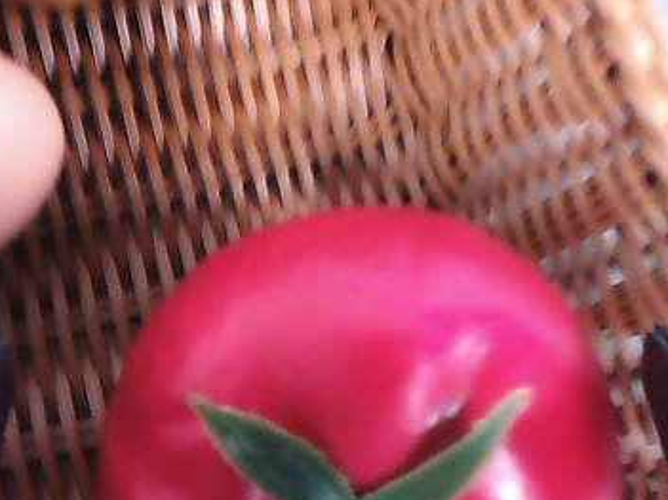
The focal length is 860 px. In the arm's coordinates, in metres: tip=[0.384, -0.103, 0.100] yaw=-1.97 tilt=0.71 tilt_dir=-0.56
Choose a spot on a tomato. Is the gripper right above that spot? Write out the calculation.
Tomato: at (366, 403)
Going straight down, the gripper lands at: (339, 355)
Gap right in the image ≈ 0.002 m
Gap up in the image ≈ -0.008 m
Image right, in the arm's axes = (cos(yaw), sin(yaw)) = (cos(-1.97), sin(-1.97)) = (-0.389, -0.921)
Image up, in the arm's axes = (-sin(yaw), cos(yaw)) = (0.921, -0.389)
Move = gap right × image right + gap up × image up = 0.002 × (-0.389, -0.921) + (-0.008) × (0.921, -0.389) = (-0.008, 0.001) m
Target = tip + move = (0.384, -0.103) + (-0.008, 0.001) = (0.376, -0.102) m
Length of the move = √((-0.008)² + 0.001²) = 0.008 m
Lined up (within 0.02 m)? 0.008 < 0.02, so yes
